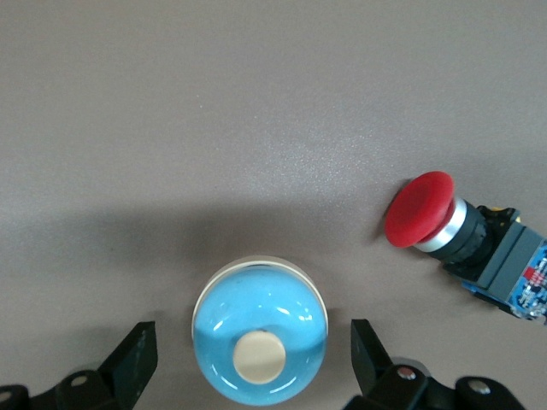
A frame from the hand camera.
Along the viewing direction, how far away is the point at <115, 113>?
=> 0.155 m from the camera.
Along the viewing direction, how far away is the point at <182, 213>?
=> 0.157 m from the camera.
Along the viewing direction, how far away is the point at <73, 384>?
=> 0.101 m from the camera.
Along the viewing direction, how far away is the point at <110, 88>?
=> 0.155 m from the camera.
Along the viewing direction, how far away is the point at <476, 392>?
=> 0.093 m from the camera.
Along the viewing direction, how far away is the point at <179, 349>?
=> 0.158 m from the camera.
